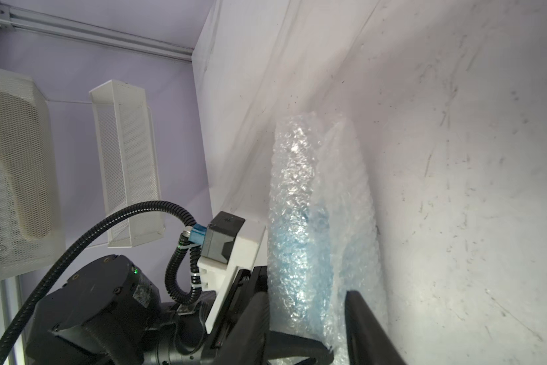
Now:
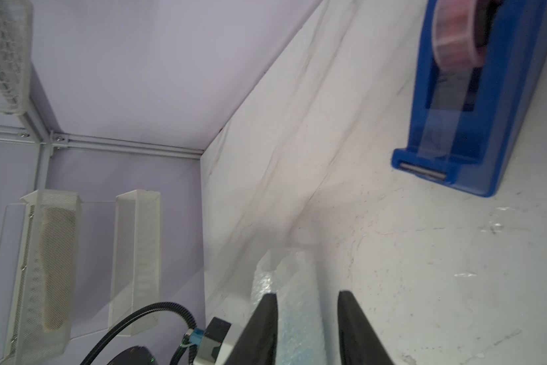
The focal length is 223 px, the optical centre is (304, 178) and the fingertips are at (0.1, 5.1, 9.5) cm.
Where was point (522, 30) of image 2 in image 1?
out of view
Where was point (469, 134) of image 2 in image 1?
out of view
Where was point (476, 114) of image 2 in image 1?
out of view
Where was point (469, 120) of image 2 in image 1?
out of view
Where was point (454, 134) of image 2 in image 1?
out of view
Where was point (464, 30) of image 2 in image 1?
out of view
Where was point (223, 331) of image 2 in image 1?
[235, 225]
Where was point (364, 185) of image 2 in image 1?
out of view
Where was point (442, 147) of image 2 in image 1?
out of view
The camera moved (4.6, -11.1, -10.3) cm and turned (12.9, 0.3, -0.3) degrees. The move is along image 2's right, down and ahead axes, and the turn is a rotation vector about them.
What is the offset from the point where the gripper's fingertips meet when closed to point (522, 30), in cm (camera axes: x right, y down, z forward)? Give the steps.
In image 1: out of view, so can't triangulate
Estimated depth ≈ 11.8 cm
Right of the camera ≈ 11.6 cm
Down from the camera ≈ -7.3 cm
Offset = (right, down, depth) − fingertips = (11.6, -7.3, 11.8) − (0.1, 5.1, 9.5) = (11.5, -12.4, 2.3) cm
Is that point where the fingertips would close? no
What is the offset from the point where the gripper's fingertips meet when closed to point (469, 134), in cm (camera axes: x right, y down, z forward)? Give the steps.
In image 1: out of view, so can't triangulate
Estimated depth ≈ 14.2 cm
Right of the camera ≈ 10.5 cm
Down from the camera ≈ -2.6 cm
Offset = (right, down, depth) − fingertips = (10.5, -2.6, 14.2) − (0.1, 5.1, 9.5) = (10.4, -7.7, 4.7) cm
Is that point where the fingertips would close? no
